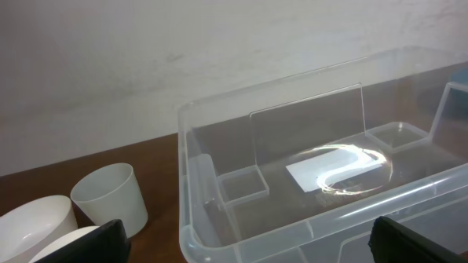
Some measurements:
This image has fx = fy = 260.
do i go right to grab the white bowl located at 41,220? no
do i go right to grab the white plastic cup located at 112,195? no
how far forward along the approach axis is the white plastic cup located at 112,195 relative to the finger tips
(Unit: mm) 169 mm
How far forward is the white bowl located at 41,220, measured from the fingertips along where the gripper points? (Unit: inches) 8.3 in
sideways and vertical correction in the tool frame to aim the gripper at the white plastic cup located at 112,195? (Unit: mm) 164 mm left, 116 mm down
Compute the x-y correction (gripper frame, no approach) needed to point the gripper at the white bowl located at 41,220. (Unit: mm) 311 mm left, 196 mm down
